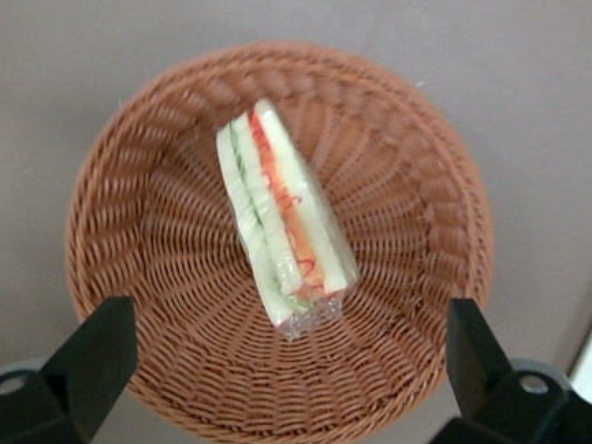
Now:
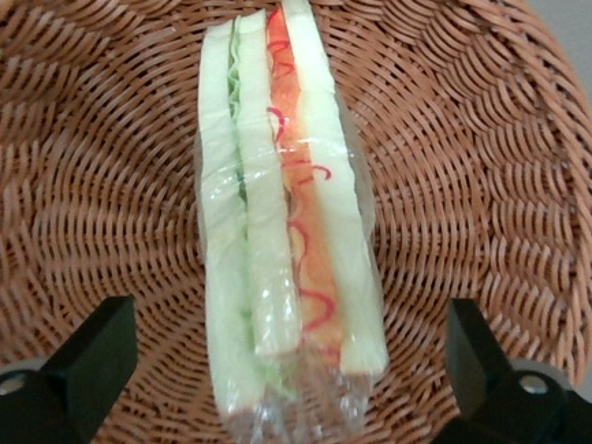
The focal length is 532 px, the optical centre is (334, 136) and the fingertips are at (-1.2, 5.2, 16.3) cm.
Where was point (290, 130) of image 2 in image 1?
[275, 182]
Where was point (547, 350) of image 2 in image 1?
[462, 292]
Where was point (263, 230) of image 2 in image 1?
[272, 236]
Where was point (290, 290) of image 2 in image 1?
[291, 261]
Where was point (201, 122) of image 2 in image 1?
[228, 188]
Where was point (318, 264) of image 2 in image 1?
[303, 245]
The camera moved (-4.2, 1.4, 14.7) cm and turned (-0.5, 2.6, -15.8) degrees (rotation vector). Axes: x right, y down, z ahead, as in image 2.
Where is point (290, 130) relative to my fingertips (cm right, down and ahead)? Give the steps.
Match in image 1: (275, 182)
Lens distortion: small
With the camera's turn undone = (275, 182) rotated by (0.5, -2.6, 15.8) degrees = (241, 156)
Parallax in x = 241 − 290 = -49 px
Pixels from centre = 241 − 334 = -93 px
Depth = (focal length × move right − pixels from centre × move ahead) / parallax = (532 × (-4.2) − (-93) × 14.7) / (-49) = (-2234.4 − (-1367.1)) / (-49) = -867.3 / (-49) = 17.7 cm
Right of the camera = (x − centre x) × depth / focal length = (290 − 334) × 17.7 / 532 = -1.5 cm
Down from the camera = (y − centre y) × depth / focal length = (130 − 136) × 17.7 / 532 = -0.2 cm
Offset = (right, down, depth) − fingertips = (-1.5, -0.2, 17.7) − (-1.2, 5.2, 16.3) = (-0.3, -5.4, 1.4) cm
Would the fingertips close on that exact spot? no
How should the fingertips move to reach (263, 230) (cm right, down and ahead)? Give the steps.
Match in image 1: (272, 236)
Lens distortion: small
With the camera's turn undone = (272, 236) rotated by (0.5, -2.6, 15.8) degrees = (223, 208)
Parallax in x = 223 − 263 = -40 px
Pixels from centre = 223 − 334 = -111 px
Depth = (focal length × move right − pixels from centre × move ahead) / parallax = (532 × (-4.2) − (-111) × 14.7) / (-40) = (-2234.4 − (-1631.7)) / (-40) = -602.7 / (-40) = 15.1 cm
Right of the camera = (x − centre x) × depth / focal length = (263 − 334) × 15.1 / 532 = -2.0 cm
Down from the camera = (y − centre y) × depth / focal length = (230 − 136) × 15.1 / 532 = 2.7 cm
Offset = (right, down, depth) − fingertips = (-2.0, 2.7, 15.1) − (-1.2, 5.2, 16.3) = (-0.8, -2.5, -1.2) cm
Would the fingertips close on that exact spot? no
